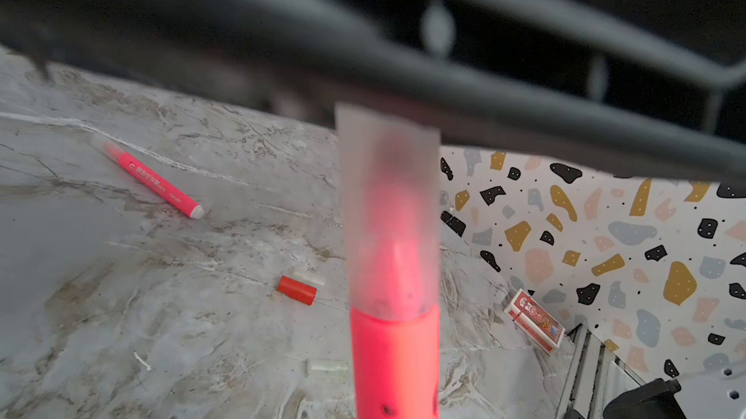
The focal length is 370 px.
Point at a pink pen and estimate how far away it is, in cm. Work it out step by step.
Location: (179, 199)
Endpoints: (93, 136), (202, 216)
Apparent span = sqrt((202 - 93)^2 + (216 - 136)^2) = 135 px
Real span: about 14.6 cm
Distance from the camera = focal length * real span / apparent span = 370 * 14.6 / 135 = 40.0 cm
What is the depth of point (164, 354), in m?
0.284
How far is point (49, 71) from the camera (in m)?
0.423
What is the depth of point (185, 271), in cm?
34.0
